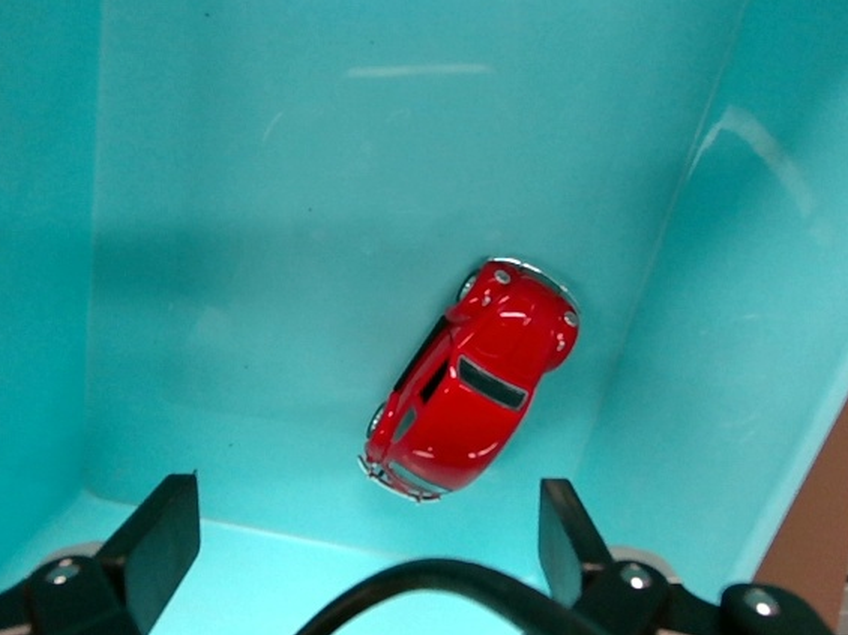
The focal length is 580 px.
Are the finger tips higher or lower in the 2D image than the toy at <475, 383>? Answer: lower
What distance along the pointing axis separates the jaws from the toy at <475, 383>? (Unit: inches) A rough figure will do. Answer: 2 in
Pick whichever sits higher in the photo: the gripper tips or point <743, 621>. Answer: the gripper tips
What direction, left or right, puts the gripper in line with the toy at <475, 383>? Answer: right
